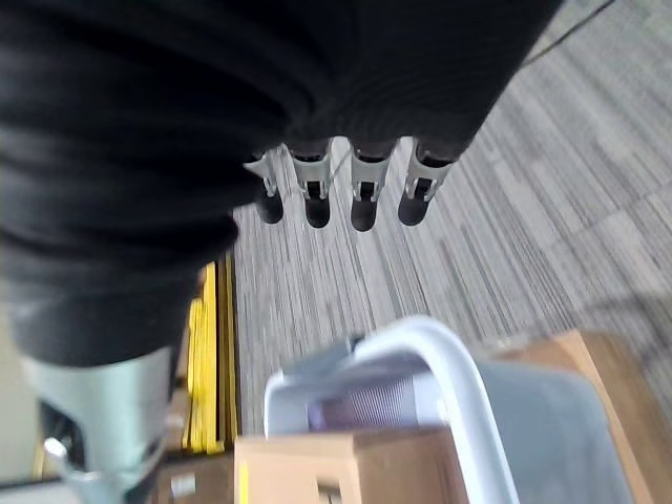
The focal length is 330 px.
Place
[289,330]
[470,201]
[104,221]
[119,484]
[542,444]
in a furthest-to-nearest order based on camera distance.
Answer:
[289,330] > [470,201] > [542,444] > [119,484] > [104,221]

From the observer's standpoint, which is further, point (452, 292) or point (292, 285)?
point (292, 285)

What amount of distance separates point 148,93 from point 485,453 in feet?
0.825

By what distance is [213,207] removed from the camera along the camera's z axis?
0.214 feet

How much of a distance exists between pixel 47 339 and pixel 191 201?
0.147 ft

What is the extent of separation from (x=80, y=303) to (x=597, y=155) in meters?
0.674

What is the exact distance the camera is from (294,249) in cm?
134.9

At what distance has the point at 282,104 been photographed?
0.066m

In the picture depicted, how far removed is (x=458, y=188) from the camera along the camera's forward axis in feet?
2.364

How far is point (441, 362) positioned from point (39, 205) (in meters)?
0.224

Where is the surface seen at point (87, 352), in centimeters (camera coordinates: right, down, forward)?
(-5.1, 1.9, 7.5)

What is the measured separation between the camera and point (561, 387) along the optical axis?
315 mm

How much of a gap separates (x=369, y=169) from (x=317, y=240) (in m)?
1.061

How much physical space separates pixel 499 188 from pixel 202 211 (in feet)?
2.295

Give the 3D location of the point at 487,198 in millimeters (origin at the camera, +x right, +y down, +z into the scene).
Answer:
(332, -135, 661)

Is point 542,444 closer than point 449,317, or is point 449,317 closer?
point 542,444

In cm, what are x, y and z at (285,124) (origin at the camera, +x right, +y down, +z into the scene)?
(-0.7, -3.0, 7.1)

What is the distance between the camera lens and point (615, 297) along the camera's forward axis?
48.3 cm

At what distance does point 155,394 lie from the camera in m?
0.100

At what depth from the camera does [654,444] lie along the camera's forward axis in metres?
0.350

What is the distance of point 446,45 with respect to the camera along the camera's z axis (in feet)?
0.206

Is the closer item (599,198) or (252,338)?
(599,198)

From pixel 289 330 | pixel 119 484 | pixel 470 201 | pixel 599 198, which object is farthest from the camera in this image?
pixel 289 330
